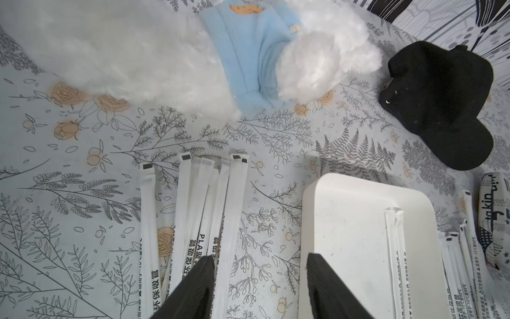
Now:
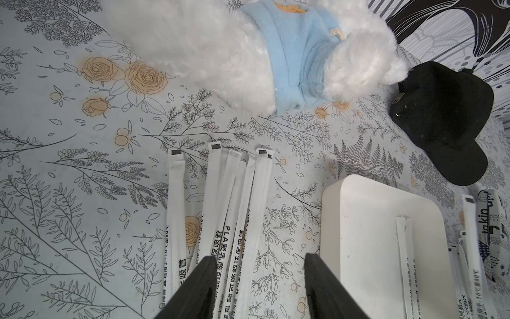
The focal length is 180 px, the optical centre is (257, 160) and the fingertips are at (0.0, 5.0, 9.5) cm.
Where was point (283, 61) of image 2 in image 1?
[238, 67]
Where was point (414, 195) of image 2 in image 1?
[400, 188]
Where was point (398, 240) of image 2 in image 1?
[388, 234]
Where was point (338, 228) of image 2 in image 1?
[312, 230]
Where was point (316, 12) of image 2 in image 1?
[274, 10]
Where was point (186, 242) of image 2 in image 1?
[160, 253]
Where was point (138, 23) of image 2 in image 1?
[57, 62]
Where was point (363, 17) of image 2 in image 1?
[327, 7]
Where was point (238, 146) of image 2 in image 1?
[212, 153]
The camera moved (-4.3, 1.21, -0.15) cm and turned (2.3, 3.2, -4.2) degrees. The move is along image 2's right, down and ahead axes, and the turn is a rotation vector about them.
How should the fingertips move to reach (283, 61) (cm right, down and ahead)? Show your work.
Match in image 1: (238, 67)
Lens distortion: small
Corrected for the turn = (238, 67) rotated by (-2.3, -3.2, 4.2) degrees = (235, 74)
Shift in x = 235 − 283 = -48 px
Pixels from centre = 235 − 257 = -22 px
Depth = (focal length × move right − pixels from centre × move ahead) ÷ shift = (180 × (-4.3) − (-22) × (-0.15)) ÷ (-48) = (-774 − 3.3) ÷ (-48) = -777.3 ÷ (-48) = 16.2 cm
Right of the camera ≈ 2.3 cm
Down from the camera ≈ -8.4 cm
From the fingertips = (right, down, depth) − fingertips = (2.3, -8.4, 16.2) − (0.0, 5.0, 9.5) = (2.3, -13.4, 6.7) cm
Would closing now pinch that exact spot? no
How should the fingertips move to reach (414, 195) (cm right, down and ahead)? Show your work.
Match in image 1: (400, 188)
Lens distortion: small
Corrected for the turn = (400, 188) rotated by (-2.3, -3.2, 4.2) degrees = (383, 204)
Shift in x = 383 − 414 = -31 px
Pixels from centre = 383 − 257 = 126 px
Depth = (focal length × move right − pixels from centre × move ahead) ÷ shift = (180 × (-4.3) − 126 × (-0.15)) ÷ (-31) = (-774 − (-18.9)) ÷ (-31) = -755.1 ÷ (-31) = 24.4 cm
Right of the camera ≈ 21.2 cm
Down from the camera ≈ 4.4 cm
From the fingertips = (right, down, depth) − fingertips = (21.2, 4.4, 24.4) − (0.0, 5.0, 9.5) = (21.2, -0.6, 14.9) cm
Would closing now pinch that exact spot? no
